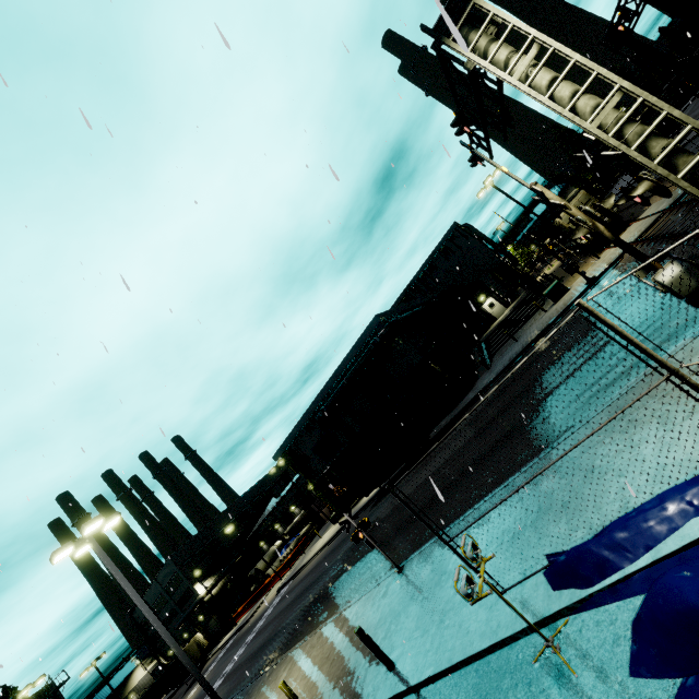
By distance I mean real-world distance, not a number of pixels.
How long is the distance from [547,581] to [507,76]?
9.68 metres

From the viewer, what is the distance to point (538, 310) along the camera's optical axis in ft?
102

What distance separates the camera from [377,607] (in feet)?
39.9

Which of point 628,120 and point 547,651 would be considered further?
point 628,120

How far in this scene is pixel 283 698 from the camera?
43.7ft

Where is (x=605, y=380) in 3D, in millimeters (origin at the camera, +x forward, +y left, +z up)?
(11008, -8067, -980)

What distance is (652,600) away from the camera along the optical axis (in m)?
4.27

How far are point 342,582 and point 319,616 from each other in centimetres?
197

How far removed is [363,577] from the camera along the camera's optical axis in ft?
56.6

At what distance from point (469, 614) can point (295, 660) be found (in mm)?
12373

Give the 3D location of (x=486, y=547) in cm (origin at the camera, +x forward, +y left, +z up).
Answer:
(905, -355, -513)

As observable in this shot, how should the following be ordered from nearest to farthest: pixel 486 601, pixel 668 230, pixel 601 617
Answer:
pixel 601 617 → pixel 486 601 → pixel 668 230

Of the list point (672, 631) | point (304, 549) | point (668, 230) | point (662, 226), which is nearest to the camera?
point (672, 631)

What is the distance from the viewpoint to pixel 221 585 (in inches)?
2293

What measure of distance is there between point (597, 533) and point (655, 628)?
1.81 m

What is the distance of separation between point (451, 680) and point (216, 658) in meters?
53.5

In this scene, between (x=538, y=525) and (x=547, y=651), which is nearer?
(x=547, y=651)

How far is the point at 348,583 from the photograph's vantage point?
18.5 meters

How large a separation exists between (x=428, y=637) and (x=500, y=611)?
2.43 meters

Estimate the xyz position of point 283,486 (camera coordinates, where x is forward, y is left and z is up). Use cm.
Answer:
(6047, 1143, -2372)

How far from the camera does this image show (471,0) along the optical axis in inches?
279

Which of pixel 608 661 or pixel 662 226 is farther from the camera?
pixel 662 226

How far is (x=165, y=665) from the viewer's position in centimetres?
6431
